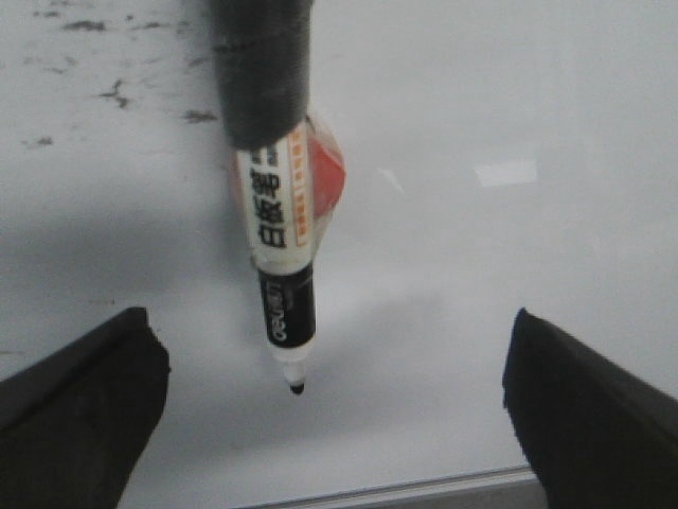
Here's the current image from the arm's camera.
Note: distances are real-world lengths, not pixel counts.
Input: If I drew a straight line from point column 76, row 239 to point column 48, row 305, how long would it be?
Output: approx. 3.2 cm
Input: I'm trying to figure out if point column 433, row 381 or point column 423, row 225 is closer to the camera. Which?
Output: point column 423, row 225
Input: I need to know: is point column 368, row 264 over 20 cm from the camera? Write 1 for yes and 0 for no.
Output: 0
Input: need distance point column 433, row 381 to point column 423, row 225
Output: approx. 8.3 cm
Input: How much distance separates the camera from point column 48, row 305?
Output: approx. 16.6 cm
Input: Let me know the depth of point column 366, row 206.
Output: approx. 15.1 cm
